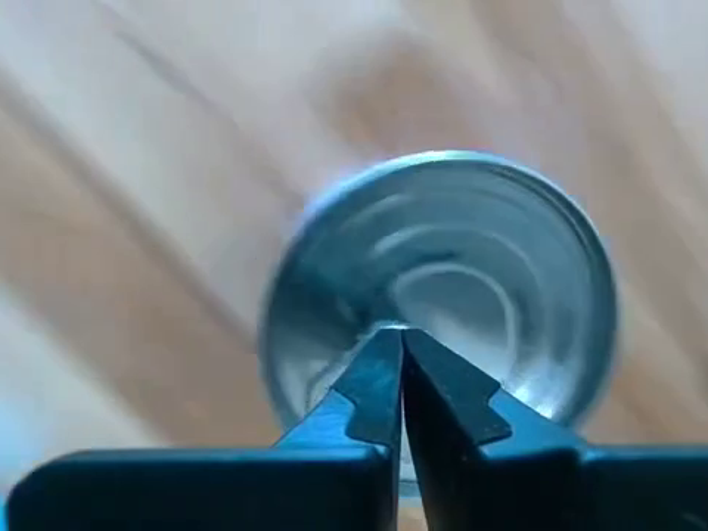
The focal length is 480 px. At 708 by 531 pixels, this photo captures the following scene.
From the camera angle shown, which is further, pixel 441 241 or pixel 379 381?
pixel 441 241

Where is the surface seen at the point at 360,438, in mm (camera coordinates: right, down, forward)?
(1, 22, 60)

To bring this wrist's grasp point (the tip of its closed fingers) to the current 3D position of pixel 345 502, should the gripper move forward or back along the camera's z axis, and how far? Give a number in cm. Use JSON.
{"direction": "back", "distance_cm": 7.4}

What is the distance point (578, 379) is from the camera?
5.49 inches

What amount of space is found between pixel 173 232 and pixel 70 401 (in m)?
0.060

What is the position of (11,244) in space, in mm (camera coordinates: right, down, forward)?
(-92, -6, 128)

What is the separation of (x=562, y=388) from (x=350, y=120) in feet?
0.322

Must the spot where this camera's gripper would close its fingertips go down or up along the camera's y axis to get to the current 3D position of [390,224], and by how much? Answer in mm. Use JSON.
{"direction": "up", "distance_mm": 29}

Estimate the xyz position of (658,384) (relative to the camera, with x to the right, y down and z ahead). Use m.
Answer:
(0.102, 0.040, 0.157)

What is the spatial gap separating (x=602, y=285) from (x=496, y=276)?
32mm

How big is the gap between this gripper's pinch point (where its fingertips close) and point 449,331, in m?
0.035

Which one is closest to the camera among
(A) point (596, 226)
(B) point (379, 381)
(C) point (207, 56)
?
(B) point (379, 381)

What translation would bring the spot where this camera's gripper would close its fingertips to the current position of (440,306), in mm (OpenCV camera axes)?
(13, -7, 29)

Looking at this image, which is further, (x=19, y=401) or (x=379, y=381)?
(x=19, y=401)

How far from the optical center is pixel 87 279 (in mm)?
132

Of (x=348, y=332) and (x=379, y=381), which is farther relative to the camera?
(x=348, y=332)

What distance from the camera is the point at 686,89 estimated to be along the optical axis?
13.5 cm

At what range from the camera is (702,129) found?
13.8 cm

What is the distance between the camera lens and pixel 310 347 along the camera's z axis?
4.99 inches

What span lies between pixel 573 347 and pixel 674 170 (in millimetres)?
61

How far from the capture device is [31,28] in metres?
0.117

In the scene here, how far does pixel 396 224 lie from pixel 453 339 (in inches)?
1.57

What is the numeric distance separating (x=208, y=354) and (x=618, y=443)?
143 mm

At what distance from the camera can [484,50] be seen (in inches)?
5.03

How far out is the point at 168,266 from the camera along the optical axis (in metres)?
0.134

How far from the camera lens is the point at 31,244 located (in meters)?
0.129

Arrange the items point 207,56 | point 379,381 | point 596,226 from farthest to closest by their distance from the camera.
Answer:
1. point 596,226
2. point 207,56
3. point 379,381
